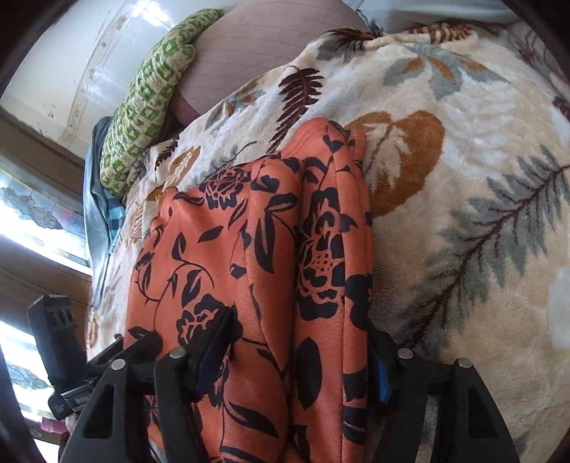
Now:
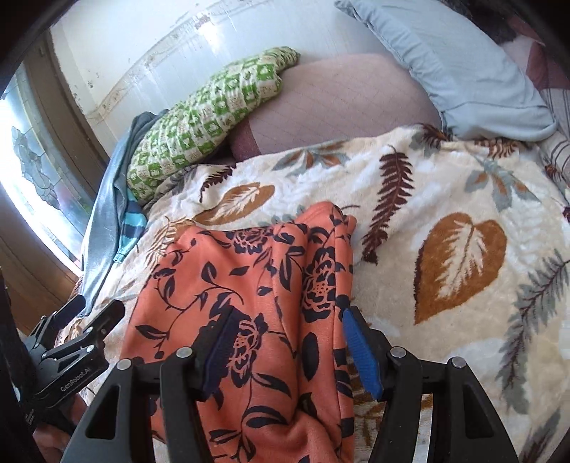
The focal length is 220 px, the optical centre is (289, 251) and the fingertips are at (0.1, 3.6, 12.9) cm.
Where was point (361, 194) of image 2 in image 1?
[258, 129]
